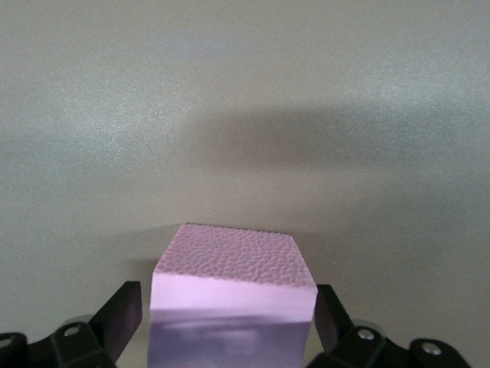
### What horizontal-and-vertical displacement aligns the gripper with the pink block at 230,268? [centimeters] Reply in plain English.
The in-plane displacement between the gripper axis and the pink block at 230,268 amounts to 0.4 centimetres right and 3.5 centimetres up.

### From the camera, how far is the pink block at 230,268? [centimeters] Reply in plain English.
From the lens, the pink block at 230,268 is about 11.5 centimetres away.

